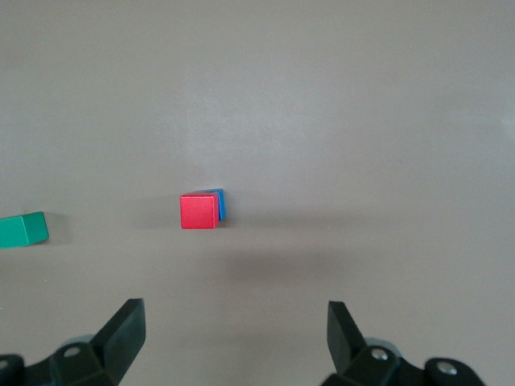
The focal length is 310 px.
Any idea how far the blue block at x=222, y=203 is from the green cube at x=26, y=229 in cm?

32 cm or so.

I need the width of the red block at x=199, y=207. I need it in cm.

Looks like 5 cm.

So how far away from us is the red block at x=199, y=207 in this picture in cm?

Approximately 44 cm.

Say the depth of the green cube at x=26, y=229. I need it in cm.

Approximately 50 cm.

